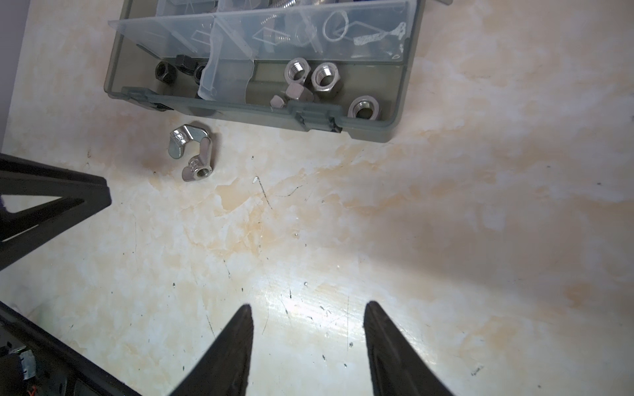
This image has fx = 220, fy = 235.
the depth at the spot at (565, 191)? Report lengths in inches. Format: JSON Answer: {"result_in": 5.5}
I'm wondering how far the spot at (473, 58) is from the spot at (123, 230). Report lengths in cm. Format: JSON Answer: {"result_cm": 39.8}
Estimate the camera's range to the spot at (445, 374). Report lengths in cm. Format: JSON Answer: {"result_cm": 15.2}
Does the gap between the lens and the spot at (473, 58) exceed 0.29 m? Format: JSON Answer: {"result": false}
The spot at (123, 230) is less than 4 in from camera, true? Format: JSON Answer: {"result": false}
